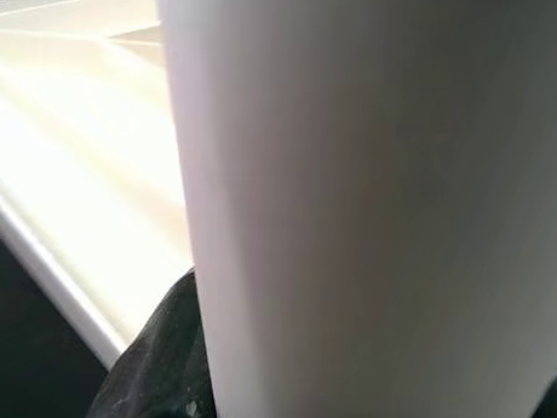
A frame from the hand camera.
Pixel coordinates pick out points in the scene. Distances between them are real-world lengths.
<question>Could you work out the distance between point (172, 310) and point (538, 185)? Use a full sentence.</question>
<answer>The real-world distance between point (172, 310) and point (538, 185) is approximately 0.047 meters.</answer>
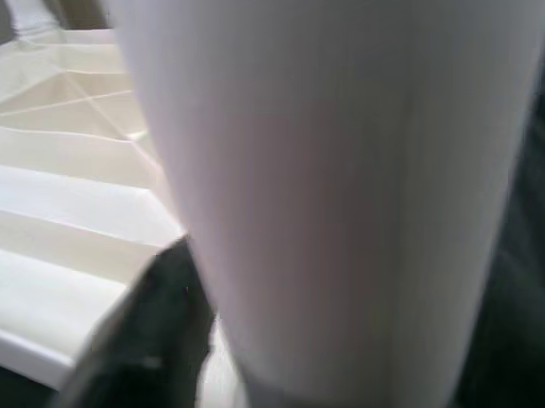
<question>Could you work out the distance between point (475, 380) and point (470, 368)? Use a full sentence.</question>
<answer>The real-world distance between point (475, 380) and point (470, 368) is approximately 0.002 meters.</answer>
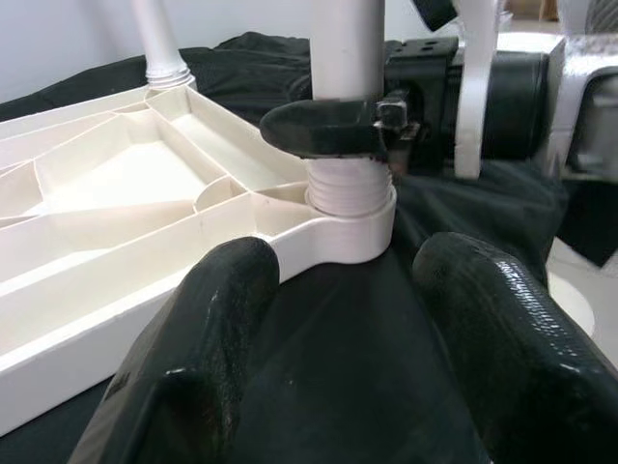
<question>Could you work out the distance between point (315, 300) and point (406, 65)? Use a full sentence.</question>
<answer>The real-world distance between point (315, 300) and point (406, 65) is approximately 0.119 meters.</answer>
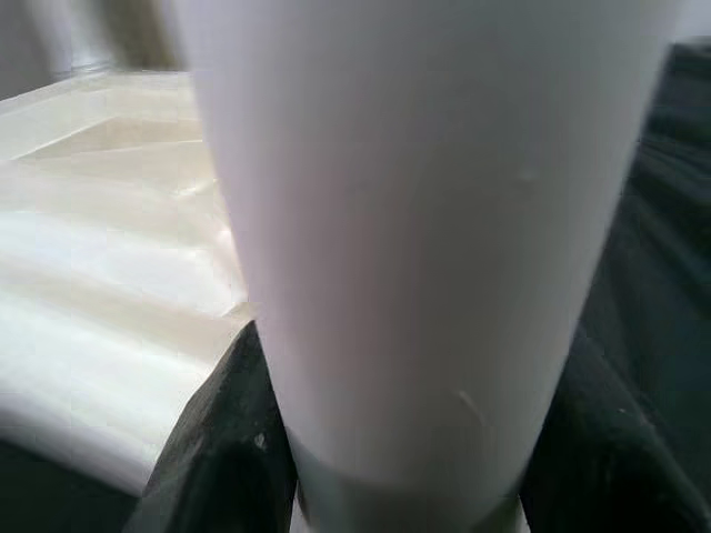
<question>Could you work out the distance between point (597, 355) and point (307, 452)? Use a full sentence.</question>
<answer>The real-world distance between point (597, 355) and point (307, 452) is approximately 0.042 meters.</answer>
